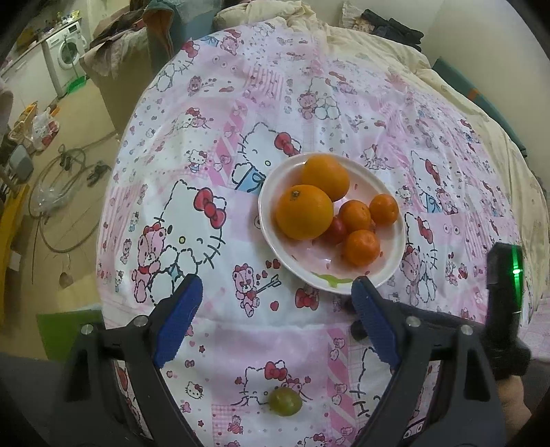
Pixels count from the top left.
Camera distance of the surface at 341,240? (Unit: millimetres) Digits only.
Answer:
241
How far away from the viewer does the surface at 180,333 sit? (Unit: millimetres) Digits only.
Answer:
78
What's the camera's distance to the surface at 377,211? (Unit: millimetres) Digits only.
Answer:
247
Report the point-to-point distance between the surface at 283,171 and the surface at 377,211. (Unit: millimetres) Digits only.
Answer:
131
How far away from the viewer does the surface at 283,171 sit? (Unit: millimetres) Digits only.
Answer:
268
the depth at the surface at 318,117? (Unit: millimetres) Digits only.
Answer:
341
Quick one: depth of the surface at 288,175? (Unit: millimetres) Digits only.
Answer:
270
